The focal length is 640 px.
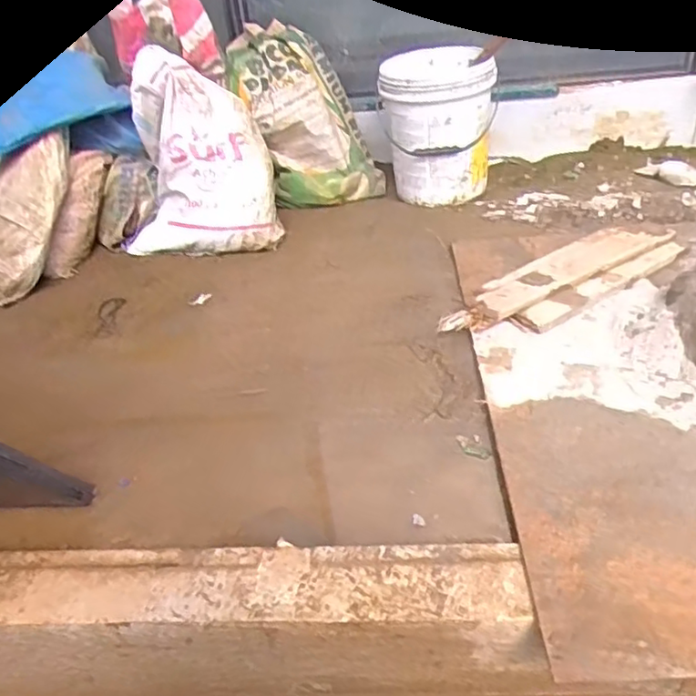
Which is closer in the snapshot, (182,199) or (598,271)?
(598,271)

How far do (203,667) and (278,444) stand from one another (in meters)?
0.37

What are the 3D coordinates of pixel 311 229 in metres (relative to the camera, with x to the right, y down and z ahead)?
(-0.102, -0.328, 1.772)

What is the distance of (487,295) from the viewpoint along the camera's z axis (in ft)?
4.23

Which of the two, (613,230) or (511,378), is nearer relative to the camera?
(511,378)

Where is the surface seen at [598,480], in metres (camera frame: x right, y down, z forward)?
(0.362, 0.192, 0.929)

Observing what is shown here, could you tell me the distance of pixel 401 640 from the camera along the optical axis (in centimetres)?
82.9

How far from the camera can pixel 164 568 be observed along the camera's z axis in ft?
2.90

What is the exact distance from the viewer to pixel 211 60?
5.817ft

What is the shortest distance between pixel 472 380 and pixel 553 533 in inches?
14.05

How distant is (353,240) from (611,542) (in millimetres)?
1022

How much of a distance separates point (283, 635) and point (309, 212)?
49.67 inches

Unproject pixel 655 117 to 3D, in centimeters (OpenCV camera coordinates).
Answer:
(91.7, -68.6, 191.5)

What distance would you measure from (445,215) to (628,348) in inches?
26.63

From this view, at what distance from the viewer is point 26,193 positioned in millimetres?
1709

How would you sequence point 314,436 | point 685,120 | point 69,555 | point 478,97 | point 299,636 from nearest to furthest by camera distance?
point 299,636 < point 69,555 < point 314,436 < point 478,97 < point 685,120

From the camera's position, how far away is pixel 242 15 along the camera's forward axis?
1.99 meters

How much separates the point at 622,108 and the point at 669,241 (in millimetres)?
727

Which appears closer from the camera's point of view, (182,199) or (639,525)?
(639,525)

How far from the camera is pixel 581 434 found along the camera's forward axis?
100.5 cm

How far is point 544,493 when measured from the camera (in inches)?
36.04

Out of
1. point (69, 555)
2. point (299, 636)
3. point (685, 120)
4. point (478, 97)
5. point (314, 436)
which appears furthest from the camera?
point (685, 120)

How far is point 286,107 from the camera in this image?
5.721ft
